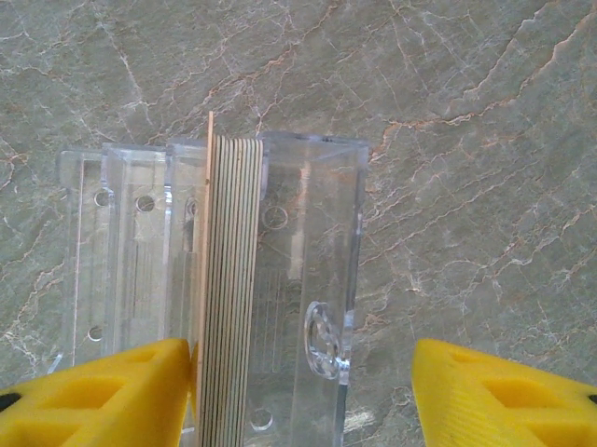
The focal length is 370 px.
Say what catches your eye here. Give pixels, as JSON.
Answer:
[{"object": "clear plastic box", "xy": [308, 280]}]

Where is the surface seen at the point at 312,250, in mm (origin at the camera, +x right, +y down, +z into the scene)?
(5, 15, 177)

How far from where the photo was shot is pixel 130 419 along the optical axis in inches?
2.42

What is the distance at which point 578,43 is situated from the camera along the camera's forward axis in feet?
0.63

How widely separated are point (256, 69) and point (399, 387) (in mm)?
175

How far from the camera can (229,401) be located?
8.2cm

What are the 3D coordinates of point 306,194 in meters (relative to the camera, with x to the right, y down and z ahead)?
(0.002, -0.013, 0.174)

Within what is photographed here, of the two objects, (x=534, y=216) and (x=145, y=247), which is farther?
(x=534, y=216)

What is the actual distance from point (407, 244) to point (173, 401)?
0.14m

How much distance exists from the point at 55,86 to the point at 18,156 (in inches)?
1.40

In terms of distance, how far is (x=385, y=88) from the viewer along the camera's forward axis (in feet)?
0.59

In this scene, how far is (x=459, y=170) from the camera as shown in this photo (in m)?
0.19

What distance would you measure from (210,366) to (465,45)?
19.1cm

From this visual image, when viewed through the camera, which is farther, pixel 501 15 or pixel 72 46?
pixel 501 15

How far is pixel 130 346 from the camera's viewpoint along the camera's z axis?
170mm

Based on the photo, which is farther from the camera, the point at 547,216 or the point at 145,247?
the point at 547,216

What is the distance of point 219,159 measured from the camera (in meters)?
0.08

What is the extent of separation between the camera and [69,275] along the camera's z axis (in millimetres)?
165
